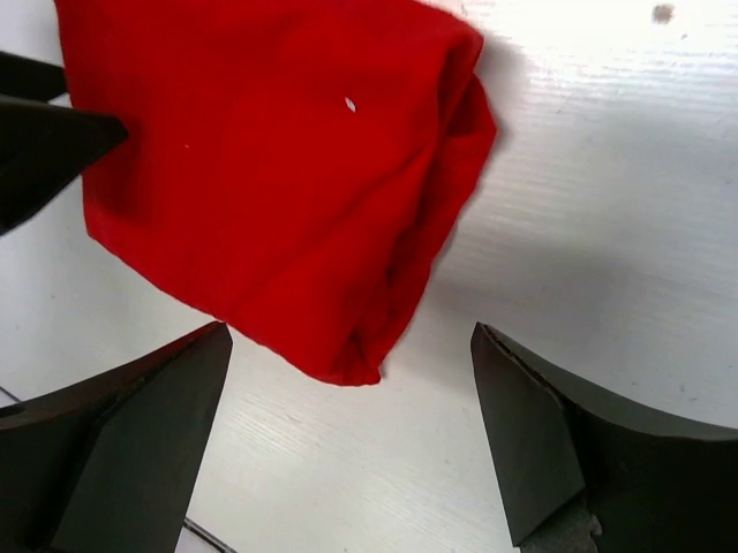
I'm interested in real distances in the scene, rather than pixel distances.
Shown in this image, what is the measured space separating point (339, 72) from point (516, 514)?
0.554 feet

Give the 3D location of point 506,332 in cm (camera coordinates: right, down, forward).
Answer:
(7.0, 2.5, 22.9)

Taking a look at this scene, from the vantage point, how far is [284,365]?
31.9 cm

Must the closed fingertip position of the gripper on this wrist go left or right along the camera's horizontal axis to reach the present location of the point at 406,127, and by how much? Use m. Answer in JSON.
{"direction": "right", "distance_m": 0.021}

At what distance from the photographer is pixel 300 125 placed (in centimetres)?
20.4

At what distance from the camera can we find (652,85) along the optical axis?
0.167m

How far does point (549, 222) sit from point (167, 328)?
30.9 centimetres

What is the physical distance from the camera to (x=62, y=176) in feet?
0.765

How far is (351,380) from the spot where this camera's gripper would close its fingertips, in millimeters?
111

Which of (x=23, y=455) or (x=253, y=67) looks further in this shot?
(x=253, y=67)

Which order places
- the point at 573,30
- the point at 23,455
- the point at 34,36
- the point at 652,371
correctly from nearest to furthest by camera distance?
the point at 23,455
the point at 573,30
the point at 652,371
the point at 34,36

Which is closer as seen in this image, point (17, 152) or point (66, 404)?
point (66, 404)

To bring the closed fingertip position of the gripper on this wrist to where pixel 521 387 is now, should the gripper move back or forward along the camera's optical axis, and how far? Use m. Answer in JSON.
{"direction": "back", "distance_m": 0.046}

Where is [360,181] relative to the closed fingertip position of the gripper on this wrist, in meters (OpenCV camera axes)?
(0.002, -0.060, 0.045)

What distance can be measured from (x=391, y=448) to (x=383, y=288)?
12.8 cm

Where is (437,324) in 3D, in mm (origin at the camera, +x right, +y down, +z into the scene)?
(37, 22, 247)

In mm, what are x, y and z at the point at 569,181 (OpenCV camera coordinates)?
(85, -43, 191)

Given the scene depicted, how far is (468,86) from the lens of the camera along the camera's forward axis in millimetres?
181

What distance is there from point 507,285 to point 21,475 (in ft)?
0.651

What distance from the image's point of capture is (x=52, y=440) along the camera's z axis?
0.066 meters

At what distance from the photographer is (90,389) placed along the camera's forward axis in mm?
88

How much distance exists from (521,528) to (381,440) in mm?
204

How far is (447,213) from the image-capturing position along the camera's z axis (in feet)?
0.690

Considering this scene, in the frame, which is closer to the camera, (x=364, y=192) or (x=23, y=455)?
(x=23, y=455)

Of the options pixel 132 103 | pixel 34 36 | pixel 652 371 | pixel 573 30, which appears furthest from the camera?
pixel 34 36

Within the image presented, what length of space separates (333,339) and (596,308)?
12.3 cm

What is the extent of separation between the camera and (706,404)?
195mm
